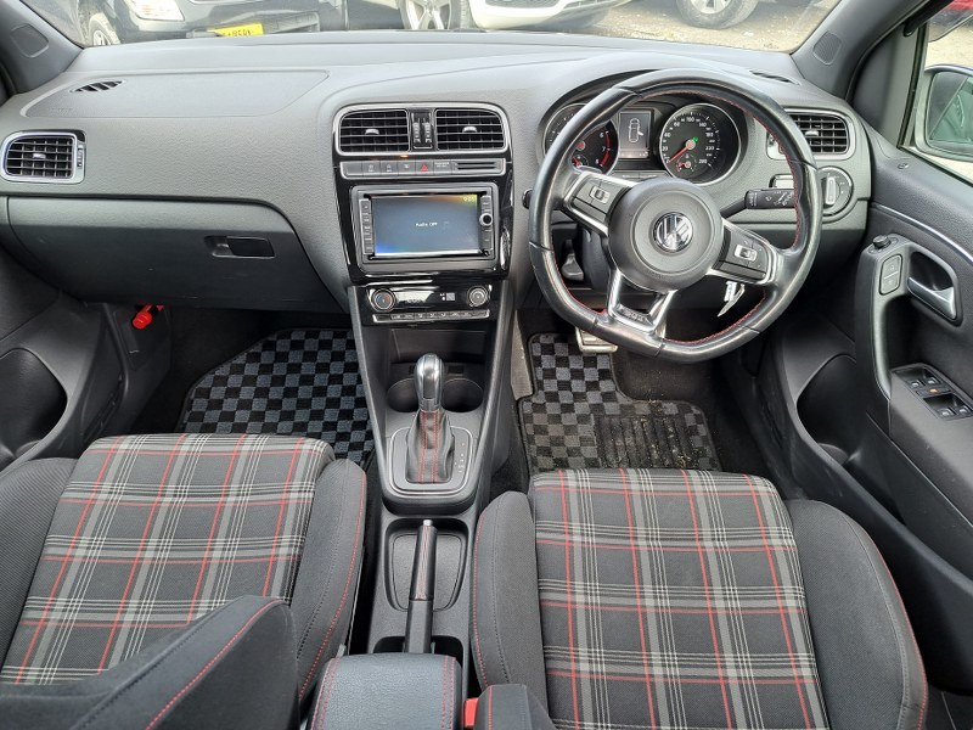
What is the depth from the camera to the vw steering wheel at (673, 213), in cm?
87.8
